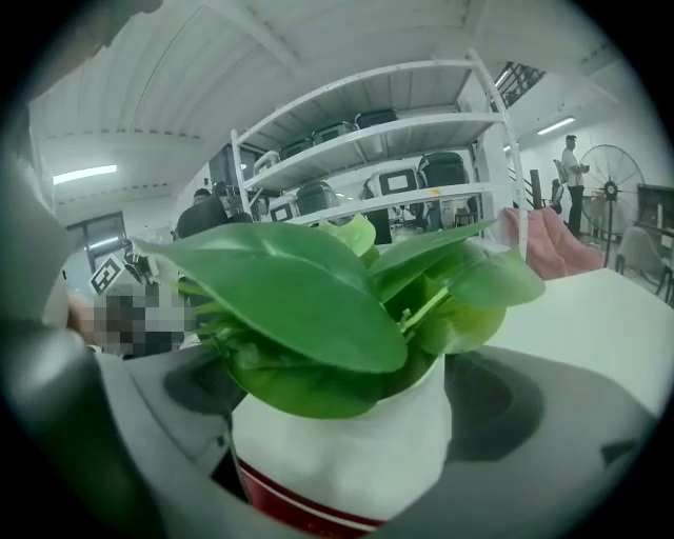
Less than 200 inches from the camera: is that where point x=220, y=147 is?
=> Yes
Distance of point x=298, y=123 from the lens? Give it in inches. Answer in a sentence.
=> From where the picture was taken, point x=298, y=123 is about 40.6 inches away.
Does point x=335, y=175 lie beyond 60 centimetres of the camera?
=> Yes
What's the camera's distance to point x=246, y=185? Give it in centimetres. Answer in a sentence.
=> The camera sees point x=246, y=185 at a depth of 111.3 centimetres.
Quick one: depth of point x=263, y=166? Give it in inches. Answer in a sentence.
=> Measured from the camera, point x=263, y=166 is 45.7 inches away.
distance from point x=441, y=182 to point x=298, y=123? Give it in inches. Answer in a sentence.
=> Point x=441, y=182 and point x=298, y=123 are 47.0 inches apart.
